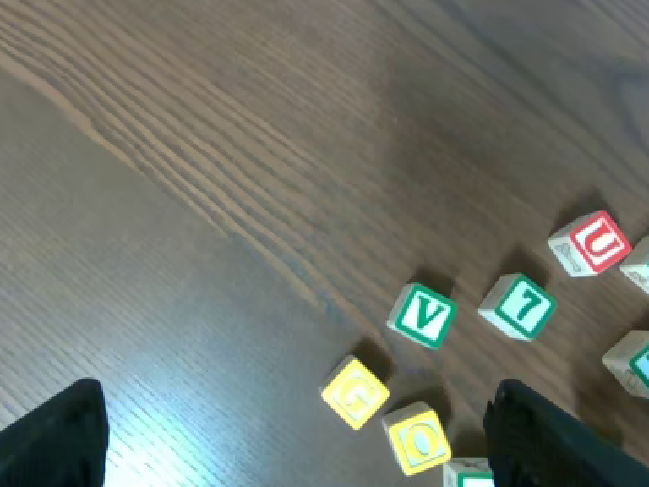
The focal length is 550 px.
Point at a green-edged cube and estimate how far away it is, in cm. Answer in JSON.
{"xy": [519, 305], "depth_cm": 33.1}
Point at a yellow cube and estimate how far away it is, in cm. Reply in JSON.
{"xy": [354, 393], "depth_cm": 32.3}
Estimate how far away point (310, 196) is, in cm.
37.2
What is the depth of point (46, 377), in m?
0.354
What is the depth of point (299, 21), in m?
0.392
